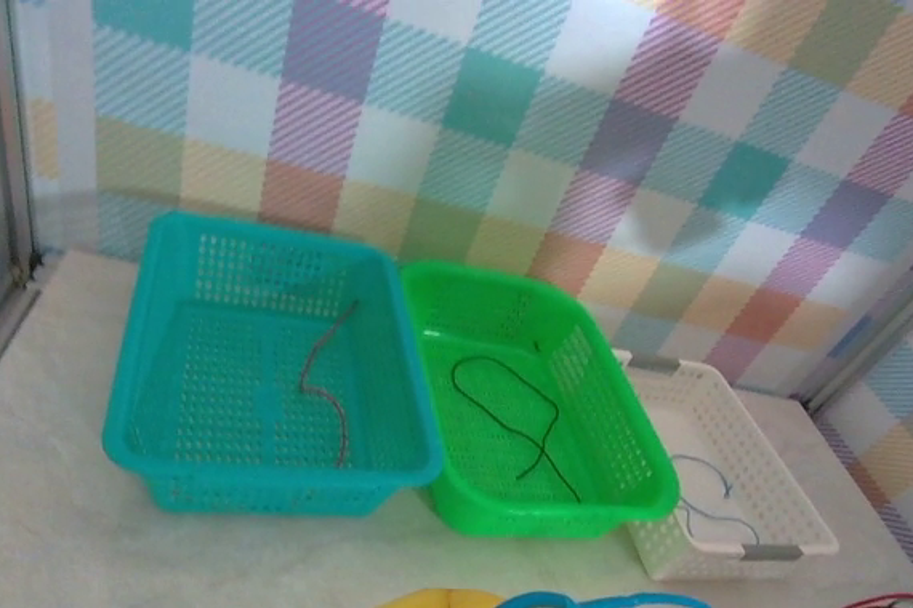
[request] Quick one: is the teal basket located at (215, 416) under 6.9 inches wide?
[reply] no
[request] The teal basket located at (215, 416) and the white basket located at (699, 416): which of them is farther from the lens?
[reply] white basket
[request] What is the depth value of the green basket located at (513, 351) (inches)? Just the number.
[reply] 33.9
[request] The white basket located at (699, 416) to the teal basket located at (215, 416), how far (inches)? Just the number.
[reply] 24.9
